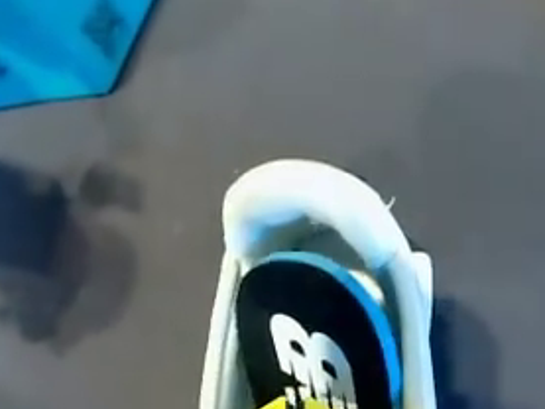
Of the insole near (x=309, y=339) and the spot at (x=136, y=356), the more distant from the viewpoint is the spot at (x=136, y=356).
